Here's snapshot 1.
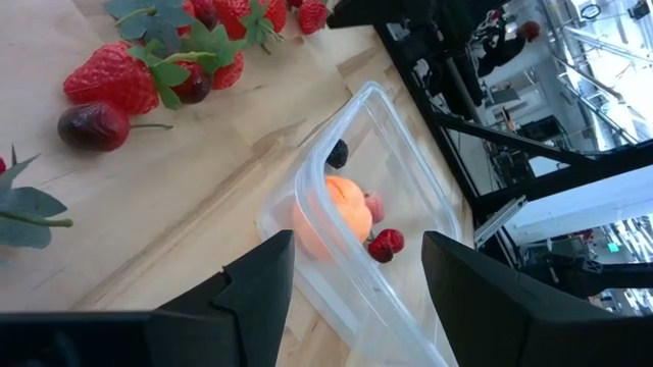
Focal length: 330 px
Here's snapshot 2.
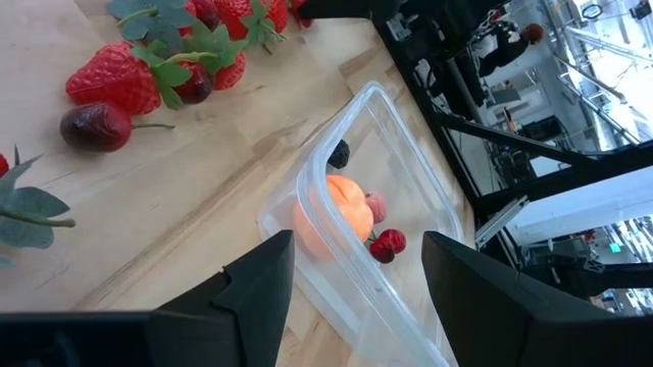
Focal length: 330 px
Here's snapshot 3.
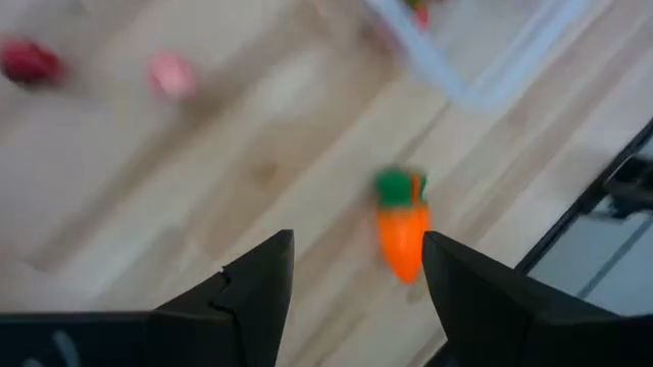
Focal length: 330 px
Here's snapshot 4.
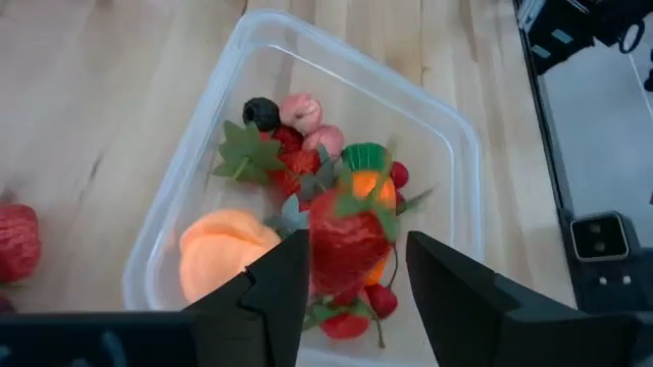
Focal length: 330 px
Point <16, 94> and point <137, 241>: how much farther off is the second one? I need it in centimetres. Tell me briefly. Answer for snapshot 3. Around 4.2 cm deeper.
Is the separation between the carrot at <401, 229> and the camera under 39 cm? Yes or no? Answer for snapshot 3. yes
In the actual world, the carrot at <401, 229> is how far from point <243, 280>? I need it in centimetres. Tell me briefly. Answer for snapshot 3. 19.3 cm
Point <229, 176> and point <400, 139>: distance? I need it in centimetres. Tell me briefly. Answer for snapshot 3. Roughly 13.3 cm.
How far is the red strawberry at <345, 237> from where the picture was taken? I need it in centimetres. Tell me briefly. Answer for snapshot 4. Its depth is about 10.6 cm.
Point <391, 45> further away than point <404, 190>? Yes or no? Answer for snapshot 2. yes
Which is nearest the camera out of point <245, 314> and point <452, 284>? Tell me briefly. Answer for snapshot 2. That's point <245, 314>.
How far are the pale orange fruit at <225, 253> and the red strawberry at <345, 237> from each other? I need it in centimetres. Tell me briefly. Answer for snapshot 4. Around 7.4 cm.
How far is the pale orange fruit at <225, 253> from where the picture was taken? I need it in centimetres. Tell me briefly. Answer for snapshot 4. It's about 15.5 cm away.
